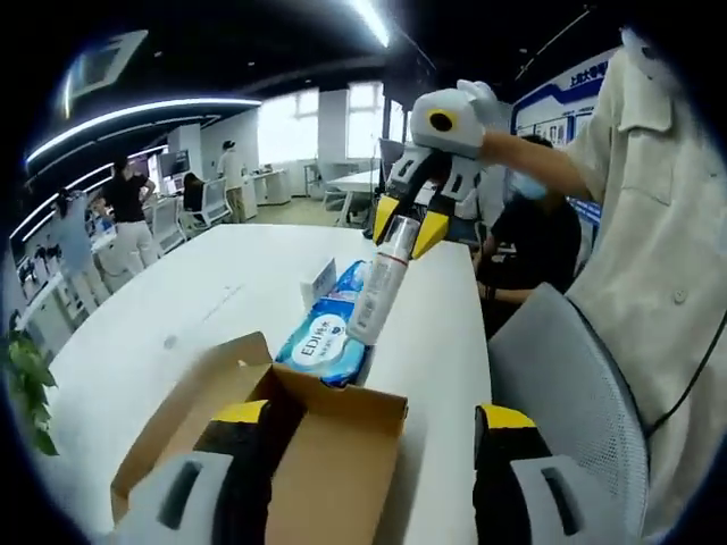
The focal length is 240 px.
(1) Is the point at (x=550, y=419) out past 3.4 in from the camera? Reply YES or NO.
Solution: YES
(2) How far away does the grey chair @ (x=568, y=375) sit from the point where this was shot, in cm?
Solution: Its depth is about 22.3 cm.
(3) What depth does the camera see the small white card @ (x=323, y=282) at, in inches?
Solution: Somewhere near 18.9 in.
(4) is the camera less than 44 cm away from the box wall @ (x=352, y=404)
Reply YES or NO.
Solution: YES
